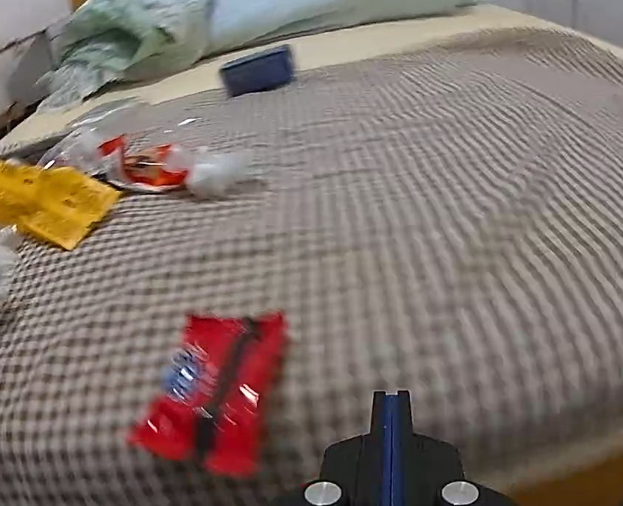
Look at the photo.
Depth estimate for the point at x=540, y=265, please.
284 millimeters.
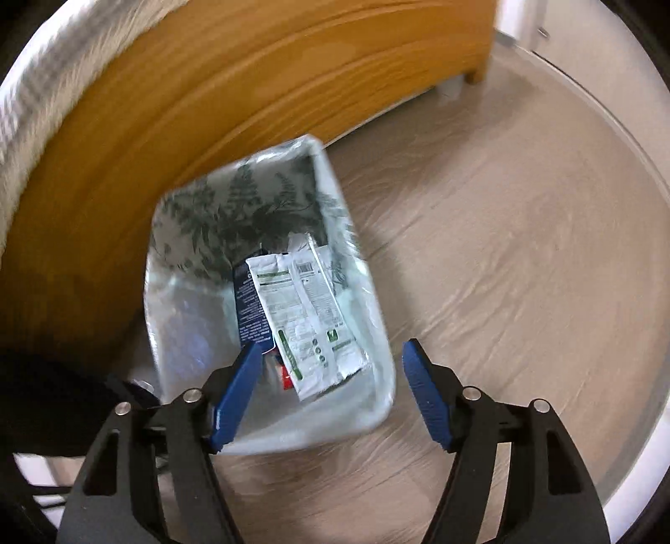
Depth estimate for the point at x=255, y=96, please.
241 millimeters.
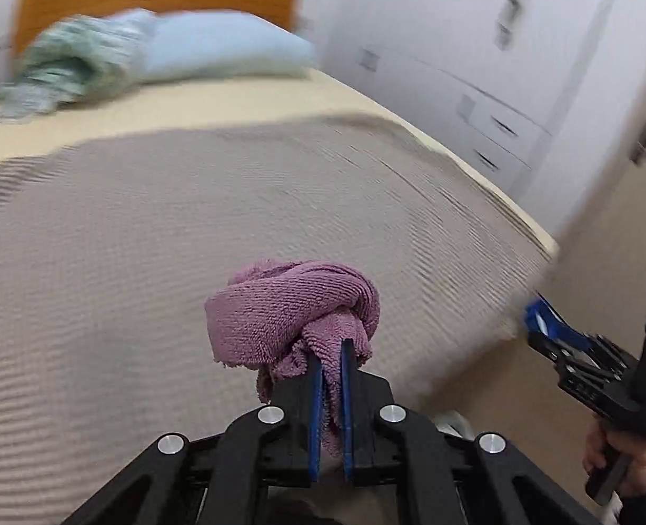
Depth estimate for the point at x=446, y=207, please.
760 millimeters.
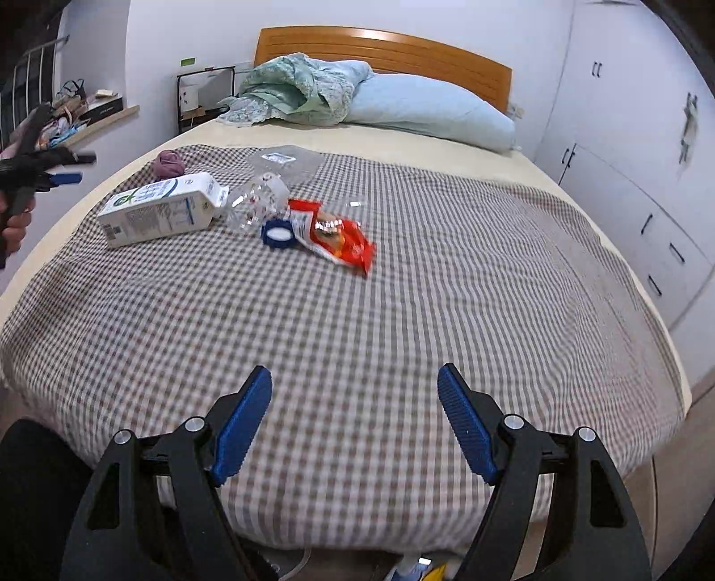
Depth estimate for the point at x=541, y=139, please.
1532 millimeters.
